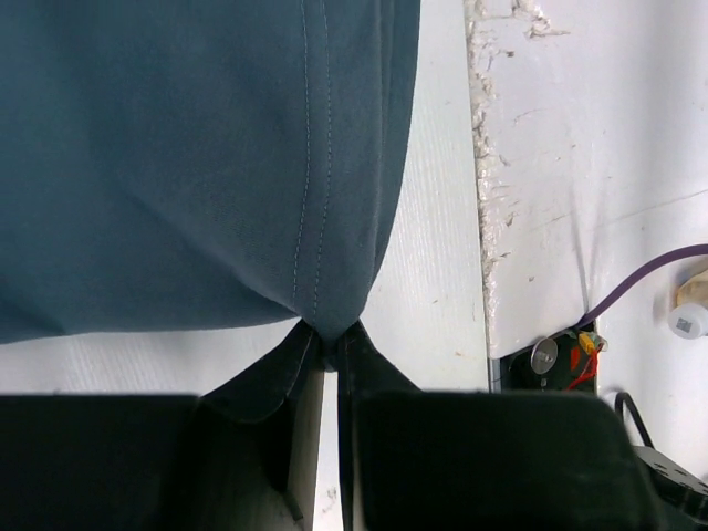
Looking at the spot at 101,266 and the spot at 423,56, what sits nearer the lens is the spot at 101,266.
Measured point to point, the spot at 496,289 and the spot at 101,266 are 9.8 inches apart.
The range from the camera to the spot at 84,497 is 1.2 inches.
From the viewpoint of this photo, the spot at 496,289 is 12.3 inches away.
Taking depth into account, the spot at 630,90 and the spot at 126,82 are 14.1 inches apart.
The camera depth at the spot at 126,82 is 6.3 inches.
